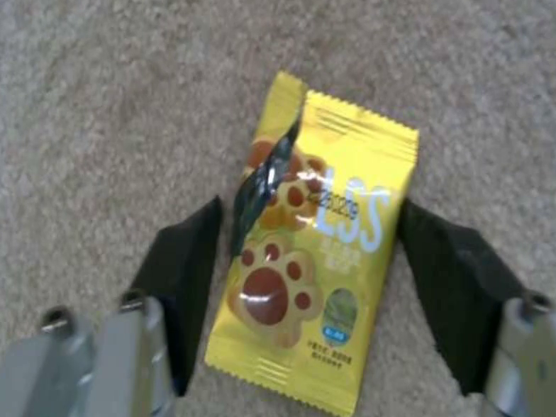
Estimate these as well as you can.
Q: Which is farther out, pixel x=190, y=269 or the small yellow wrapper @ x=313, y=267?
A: The small yellow wrapper @ x=313, y=267 is further.
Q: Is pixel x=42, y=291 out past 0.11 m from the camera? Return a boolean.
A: True
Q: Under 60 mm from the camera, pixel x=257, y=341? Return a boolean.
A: False
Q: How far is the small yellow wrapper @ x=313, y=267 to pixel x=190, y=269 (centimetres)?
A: It comes to 4.4 cm.
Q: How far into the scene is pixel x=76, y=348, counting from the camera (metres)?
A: I'd estimate 0.074 m.
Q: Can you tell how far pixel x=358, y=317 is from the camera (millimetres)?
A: I'd estimate 118 mm.
